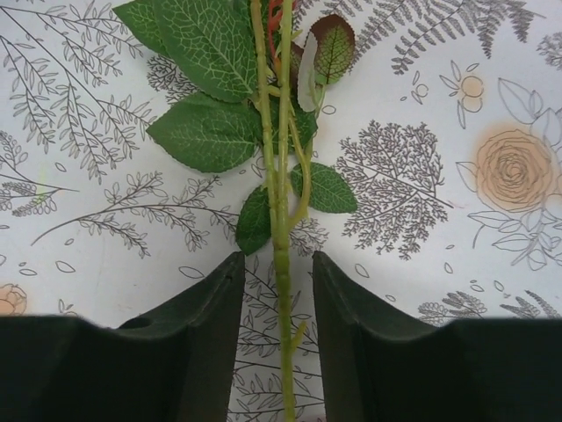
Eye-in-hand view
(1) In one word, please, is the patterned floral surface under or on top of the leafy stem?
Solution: Under
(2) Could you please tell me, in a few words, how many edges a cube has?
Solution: Twelve edges
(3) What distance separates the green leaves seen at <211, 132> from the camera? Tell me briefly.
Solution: The green leaves seen at <211, 132> sits 13.7 cm from the camera.
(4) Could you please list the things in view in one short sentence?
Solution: A green plant stem with leaves, a white surface with a floral pattern, and two dark gripper fingers are in view.
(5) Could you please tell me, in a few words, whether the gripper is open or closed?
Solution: It is open.
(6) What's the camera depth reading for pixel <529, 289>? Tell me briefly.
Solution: The distance from the camera to pixel <529, 289> is 15.7 cm.
